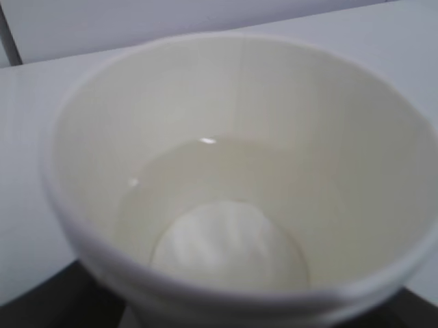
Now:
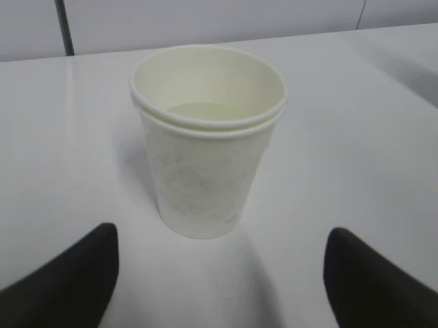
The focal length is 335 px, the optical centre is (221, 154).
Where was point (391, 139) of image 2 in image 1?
out of view
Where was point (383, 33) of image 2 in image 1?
out of view
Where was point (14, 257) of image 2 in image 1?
out of view
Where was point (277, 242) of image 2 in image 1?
out of view
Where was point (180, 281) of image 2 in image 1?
out of view
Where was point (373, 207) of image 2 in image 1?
out of view
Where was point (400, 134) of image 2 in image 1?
out of view
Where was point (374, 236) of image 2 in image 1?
out of view
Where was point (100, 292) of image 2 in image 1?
on the gripper
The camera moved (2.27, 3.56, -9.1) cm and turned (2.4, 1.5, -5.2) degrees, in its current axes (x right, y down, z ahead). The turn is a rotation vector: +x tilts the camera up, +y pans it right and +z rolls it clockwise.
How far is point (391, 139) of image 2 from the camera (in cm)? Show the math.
Same point in image 1: out of view, so can't triangulate
Depth by eye ≈ 32.5 cm
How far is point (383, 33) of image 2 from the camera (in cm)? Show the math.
Same point in image 1: out of view, so can't triangulate
Depth by eye ≈ 57.2 cm
